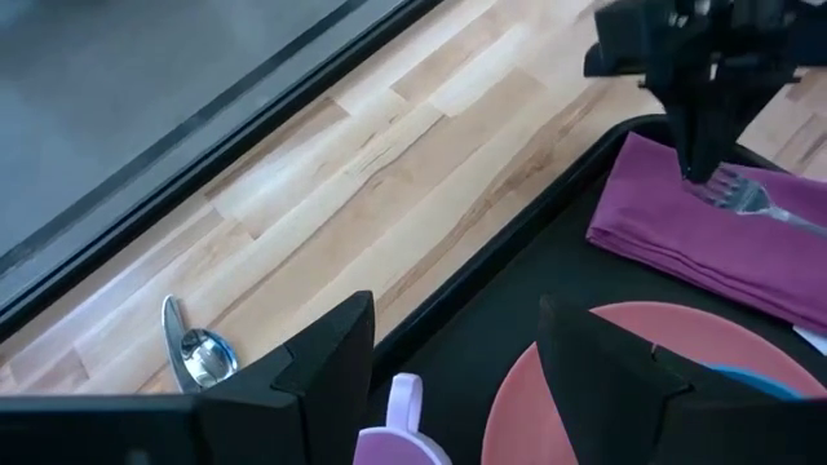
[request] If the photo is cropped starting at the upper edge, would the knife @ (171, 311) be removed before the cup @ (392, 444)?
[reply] Yes
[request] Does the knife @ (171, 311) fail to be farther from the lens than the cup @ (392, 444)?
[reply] No
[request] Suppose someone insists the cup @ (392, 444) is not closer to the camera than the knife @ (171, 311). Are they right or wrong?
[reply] Wrong
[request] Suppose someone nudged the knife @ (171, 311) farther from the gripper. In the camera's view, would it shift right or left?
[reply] Left
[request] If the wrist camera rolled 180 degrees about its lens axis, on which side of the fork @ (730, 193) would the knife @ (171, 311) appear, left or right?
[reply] Right
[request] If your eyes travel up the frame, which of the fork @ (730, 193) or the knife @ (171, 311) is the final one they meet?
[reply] The fork
